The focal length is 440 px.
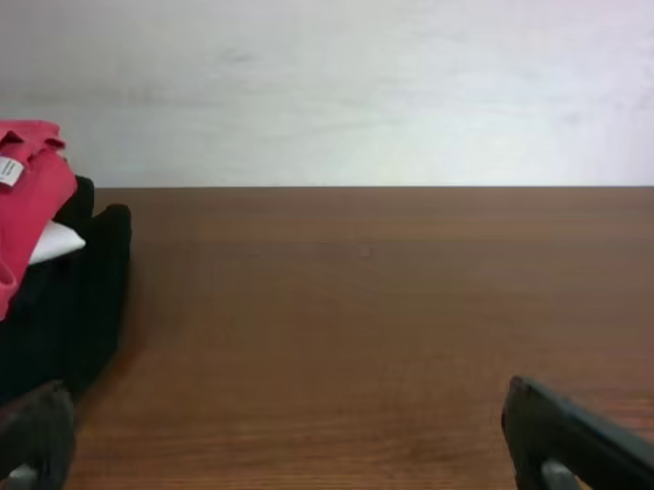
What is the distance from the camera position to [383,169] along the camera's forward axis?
628 millimetres

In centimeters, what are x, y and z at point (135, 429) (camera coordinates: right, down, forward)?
(-12.4, 11.9, 27.5)

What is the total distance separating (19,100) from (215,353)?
0.449 meters

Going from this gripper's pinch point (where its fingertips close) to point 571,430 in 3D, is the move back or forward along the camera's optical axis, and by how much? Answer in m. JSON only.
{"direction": "back", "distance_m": 0.018}

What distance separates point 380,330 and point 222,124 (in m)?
0.354

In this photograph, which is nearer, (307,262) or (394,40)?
(307,262)

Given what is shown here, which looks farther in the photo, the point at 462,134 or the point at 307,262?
the point at 462,134

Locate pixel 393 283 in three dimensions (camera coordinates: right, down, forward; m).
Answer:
(0.063, 0.038, 0.436)

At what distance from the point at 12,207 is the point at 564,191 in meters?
0.674

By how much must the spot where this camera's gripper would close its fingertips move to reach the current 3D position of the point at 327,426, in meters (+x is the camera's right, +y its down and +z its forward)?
(0.008, 0.085, 0.194)

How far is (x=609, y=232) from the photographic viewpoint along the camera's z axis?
0.558 meters

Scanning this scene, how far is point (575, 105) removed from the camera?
24.14 inches

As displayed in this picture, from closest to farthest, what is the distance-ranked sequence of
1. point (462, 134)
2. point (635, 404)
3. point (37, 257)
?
point (37, 257)
point (635, 404)
point (462, 134)

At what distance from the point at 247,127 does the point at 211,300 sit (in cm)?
27.6

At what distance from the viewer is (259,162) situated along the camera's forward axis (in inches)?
23.79

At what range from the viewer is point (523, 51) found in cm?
57.4

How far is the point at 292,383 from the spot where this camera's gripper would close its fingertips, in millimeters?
234

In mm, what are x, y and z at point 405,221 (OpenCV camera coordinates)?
(94, -29, 552)

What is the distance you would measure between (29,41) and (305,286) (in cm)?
44.8

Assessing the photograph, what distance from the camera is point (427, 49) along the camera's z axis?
559 mm

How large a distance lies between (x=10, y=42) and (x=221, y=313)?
43.6 centimetres

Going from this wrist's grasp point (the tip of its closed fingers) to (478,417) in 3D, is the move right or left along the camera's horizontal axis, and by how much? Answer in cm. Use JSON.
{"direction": "right", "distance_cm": 11.0}

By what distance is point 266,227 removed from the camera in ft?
1.703

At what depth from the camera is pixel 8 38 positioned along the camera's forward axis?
498 millimetres

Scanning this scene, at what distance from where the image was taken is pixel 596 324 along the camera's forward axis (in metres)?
0.399

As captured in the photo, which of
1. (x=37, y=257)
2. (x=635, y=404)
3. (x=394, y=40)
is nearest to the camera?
(x=37, y=257)

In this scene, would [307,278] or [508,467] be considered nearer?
[508,467]
